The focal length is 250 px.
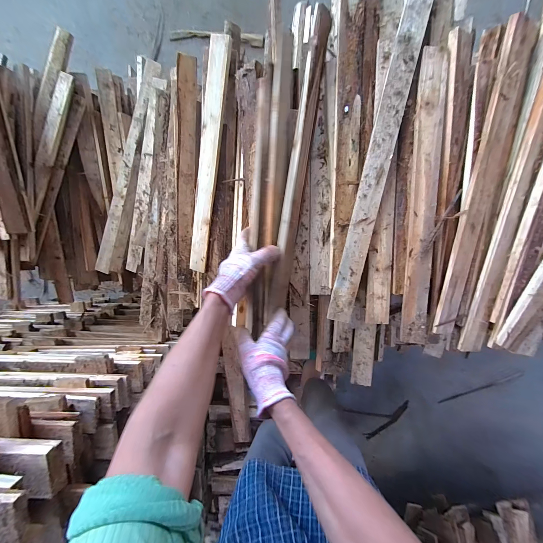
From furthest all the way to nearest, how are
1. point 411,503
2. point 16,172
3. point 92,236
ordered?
point 411,503 → point 92,236 → point 16,172

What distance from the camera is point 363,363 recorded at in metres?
0.532

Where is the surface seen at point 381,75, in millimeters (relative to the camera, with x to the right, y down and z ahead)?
(191, -342, 433)

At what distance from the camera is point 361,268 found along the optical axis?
0.451 meters

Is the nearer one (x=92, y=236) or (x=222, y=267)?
(x=222, y=267)

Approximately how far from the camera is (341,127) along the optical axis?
0.433 metres

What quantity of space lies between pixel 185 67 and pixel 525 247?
28.20 inches

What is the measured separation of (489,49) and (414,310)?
446 millimetres

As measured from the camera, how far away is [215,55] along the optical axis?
0.494 metres

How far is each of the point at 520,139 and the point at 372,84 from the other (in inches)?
10.01

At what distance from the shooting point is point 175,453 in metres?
0.249

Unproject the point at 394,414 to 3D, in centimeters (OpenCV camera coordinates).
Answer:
(69.9, 81.4, 141.5)

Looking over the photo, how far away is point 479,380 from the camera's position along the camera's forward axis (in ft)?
4.455

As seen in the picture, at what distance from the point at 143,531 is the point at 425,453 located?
66.51 inches

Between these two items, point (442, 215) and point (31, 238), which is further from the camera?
point (31, 238)

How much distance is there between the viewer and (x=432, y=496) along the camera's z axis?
4.174ft

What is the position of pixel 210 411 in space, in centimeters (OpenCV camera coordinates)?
(-25.5, 59.0, 104.6)

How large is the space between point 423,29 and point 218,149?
0.410m

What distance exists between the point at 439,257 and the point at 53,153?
964mm

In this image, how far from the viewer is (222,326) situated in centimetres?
38.5

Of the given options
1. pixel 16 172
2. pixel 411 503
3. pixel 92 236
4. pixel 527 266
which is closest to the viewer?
pixel 527 266

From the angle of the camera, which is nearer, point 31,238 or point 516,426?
point 31,238

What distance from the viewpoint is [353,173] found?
446 millimetres
